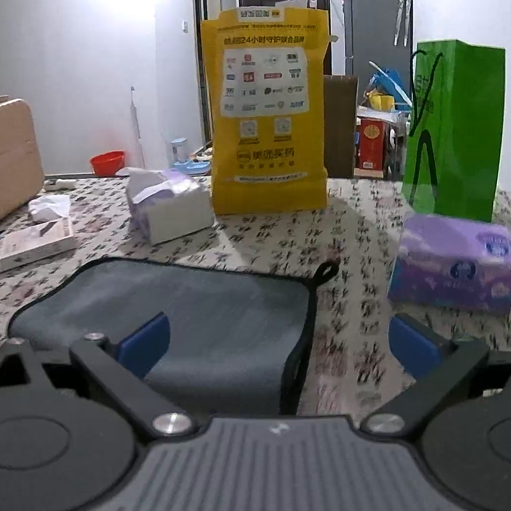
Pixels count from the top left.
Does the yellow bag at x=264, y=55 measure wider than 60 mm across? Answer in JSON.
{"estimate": true}
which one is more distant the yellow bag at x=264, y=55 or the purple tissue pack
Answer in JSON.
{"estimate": "yellow bag"}
